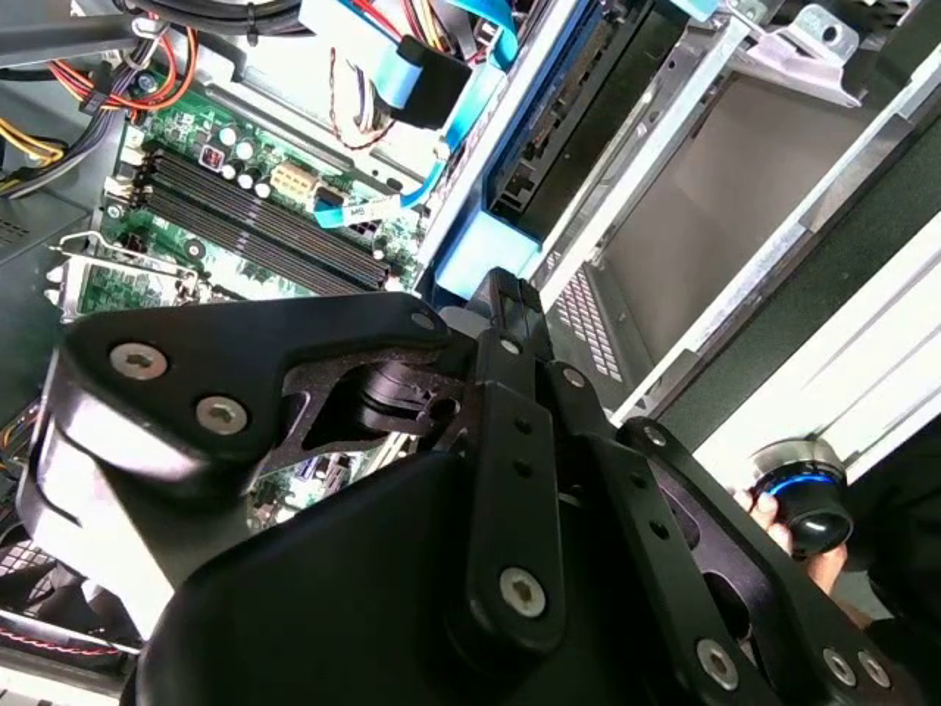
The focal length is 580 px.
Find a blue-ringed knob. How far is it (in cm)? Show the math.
Location: (804, 500)
Opposite edges: (776, 513), (842, 469)
Span in the image = sqrt((842 - 776)^2 + (513 - 469)^2) = 79 px
True span ≈ 5.2 cm
Depth = focal length * true span / span in the image = 580 * 5.2 / 79 = 38.2 cm
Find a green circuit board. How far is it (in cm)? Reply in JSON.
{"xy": [221, 191], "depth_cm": 29.8}
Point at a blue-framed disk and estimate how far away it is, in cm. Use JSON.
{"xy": [474, 250], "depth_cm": 17.0}
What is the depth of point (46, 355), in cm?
34.4
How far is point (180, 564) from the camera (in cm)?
6.6
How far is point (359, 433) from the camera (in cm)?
10.9
